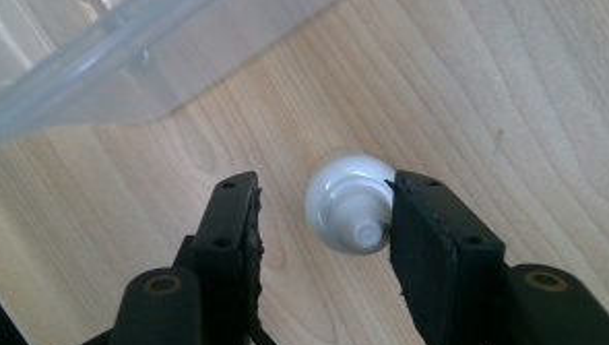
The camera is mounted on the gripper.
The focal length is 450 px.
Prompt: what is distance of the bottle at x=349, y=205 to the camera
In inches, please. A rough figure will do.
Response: approx. 4 inches

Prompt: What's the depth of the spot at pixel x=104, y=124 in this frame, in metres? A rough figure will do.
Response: approx. 0.18 metres

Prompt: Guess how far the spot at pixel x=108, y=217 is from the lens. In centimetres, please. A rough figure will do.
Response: approx. 19 centimetres

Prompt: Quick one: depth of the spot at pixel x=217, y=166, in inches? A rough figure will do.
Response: approx. 7 inches

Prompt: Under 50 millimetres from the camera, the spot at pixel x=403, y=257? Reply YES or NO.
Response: NO

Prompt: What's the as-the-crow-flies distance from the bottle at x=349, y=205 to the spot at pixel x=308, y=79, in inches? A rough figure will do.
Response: approx. 4 inches

